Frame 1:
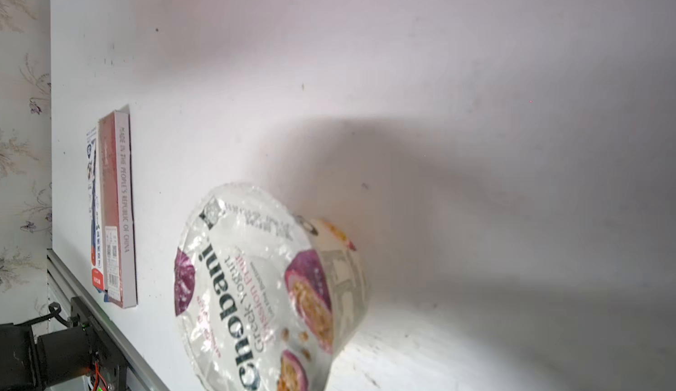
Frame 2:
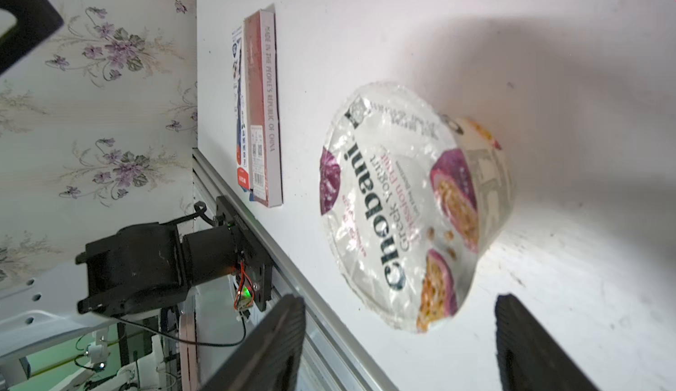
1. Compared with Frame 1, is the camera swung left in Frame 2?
yes
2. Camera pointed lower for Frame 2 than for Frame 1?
yes
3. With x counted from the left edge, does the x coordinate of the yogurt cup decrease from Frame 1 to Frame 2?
no
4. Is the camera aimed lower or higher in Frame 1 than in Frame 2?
higher
